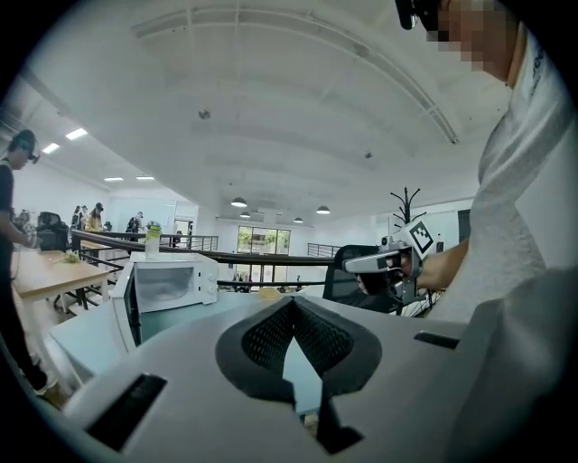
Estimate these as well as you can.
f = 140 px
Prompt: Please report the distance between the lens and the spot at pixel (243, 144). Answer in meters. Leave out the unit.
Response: 3.13

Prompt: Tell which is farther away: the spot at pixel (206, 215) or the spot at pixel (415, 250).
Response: spot at pixel (206, 215)

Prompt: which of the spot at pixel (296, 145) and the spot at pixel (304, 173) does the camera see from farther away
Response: spot at pixel (304, 173)

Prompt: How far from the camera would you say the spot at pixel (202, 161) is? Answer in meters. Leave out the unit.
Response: 3.53

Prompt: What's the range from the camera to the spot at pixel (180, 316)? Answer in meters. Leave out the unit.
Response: 0.47

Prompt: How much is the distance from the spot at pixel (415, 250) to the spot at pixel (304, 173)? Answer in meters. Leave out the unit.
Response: 4.66

